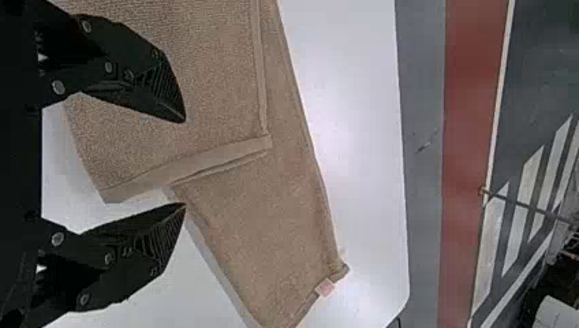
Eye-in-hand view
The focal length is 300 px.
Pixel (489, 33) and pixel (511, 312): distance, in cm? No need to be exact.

Roughly 595 centimetres in a straight line.

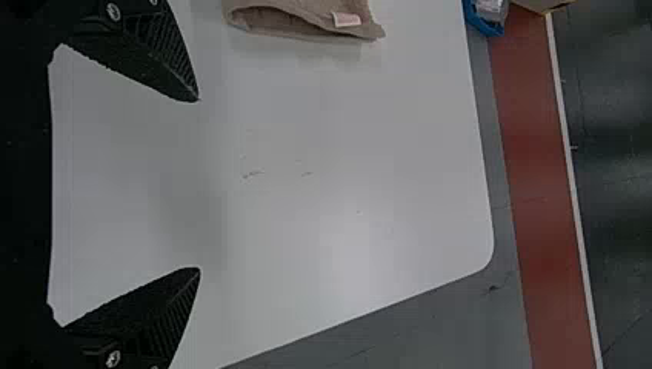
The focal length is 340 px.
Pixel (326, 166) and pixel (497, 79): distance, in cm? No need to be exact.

Roughly 210 centimetres in a straight line.

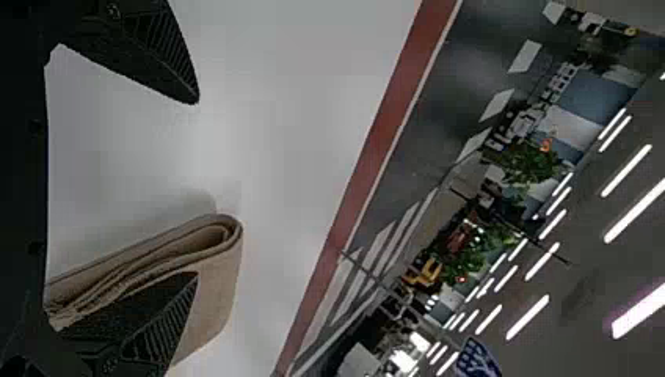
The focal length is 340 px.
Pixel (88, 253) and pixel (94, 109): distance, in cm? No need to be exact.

Roughly 13 centimetres in a straight line.

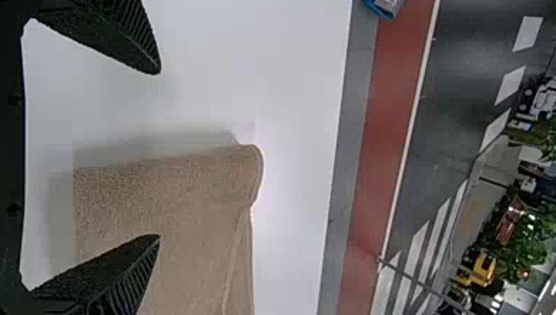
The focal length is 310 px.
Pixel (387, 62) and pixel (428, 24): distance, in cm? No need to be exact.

Roughly 67 centimetres in a straight line.

